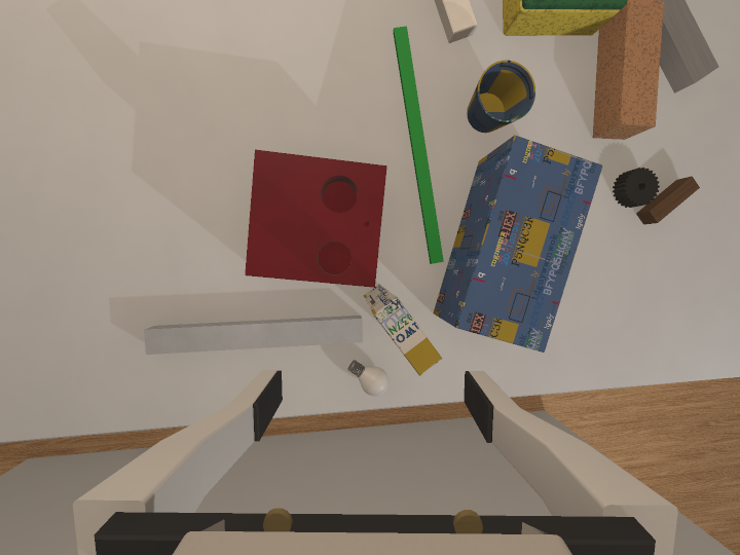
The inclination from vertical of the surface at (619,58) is 1°.
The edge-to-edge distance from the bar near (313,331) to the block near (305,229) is 3.2 cm.
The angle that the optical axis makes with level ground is 84°.
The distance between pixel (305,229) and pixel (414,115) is 15.2 cm.
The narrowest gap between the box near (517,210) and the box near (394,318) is 2.6 cm.
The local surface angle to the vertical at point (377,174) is 90°.
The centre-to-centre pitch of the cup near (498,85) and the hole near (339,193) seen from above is 16.4 cm.
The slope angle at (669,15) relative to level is 0°.
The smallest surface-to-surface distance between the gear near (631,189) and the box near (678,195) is 0.5 cm.
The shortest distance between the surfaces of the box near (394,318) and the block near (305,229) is 0.5 cm.
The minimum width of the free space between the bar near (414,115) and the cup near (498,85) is 4.4 cm.
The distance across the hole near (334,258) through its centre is 2.7 cm.
